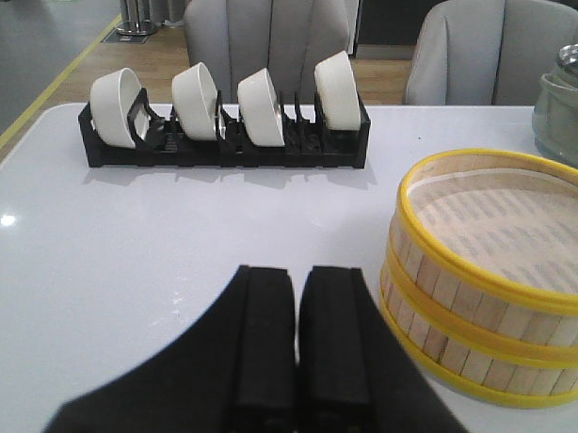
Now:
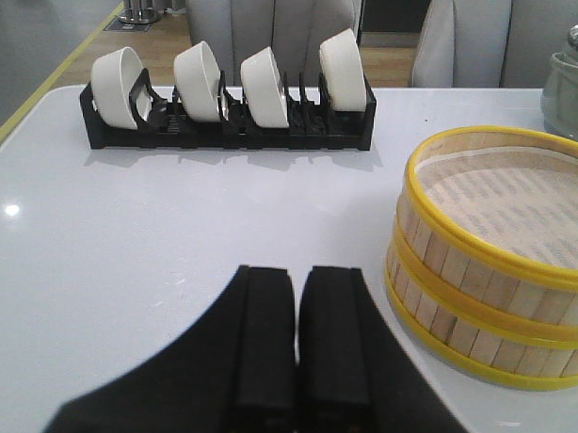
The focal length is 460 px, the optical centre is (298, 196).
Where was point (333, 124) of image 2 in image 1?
[328, 143]
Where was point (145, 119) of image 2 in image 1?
[143, 137]
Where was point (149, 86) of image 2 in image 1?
[147, 105]
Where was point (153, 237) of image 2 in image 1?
[151, 256]
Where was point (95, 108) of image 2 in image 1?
[94, 128]
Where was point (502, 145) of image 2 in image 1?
[492, 166]
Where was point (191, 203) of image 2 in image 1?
[188, 222]
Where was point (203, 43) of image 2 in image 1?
[201, 65]
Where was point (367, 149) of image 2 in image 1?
[362, 167]
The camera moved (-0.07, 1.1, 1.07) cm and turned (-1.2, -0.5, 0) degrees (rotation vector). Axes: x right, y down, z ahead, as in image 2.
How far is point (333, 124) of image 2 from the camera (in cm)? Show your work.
Same point in image 1: (328, 143)
Lens distortion: small
Without the rotation = (328, 143) rotated by (1.2, 0.5, 0) degrees = (332, 133)
Parallax in y = 133 - 124 = 9 px, too small to triangulate
Depth ≈ 70.2 cm
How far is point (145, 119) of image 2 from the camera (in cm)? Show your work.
Same point in image 1: (143, 137)
Lens distortion: small
Without the rotation = (143, 137) rotated by (1.2, 0.5, 0) degrees = (147, 127)
Parallax in y = 127 - 119 = 8 px, too small to triangulate
Depth ≈ 67.7 cm
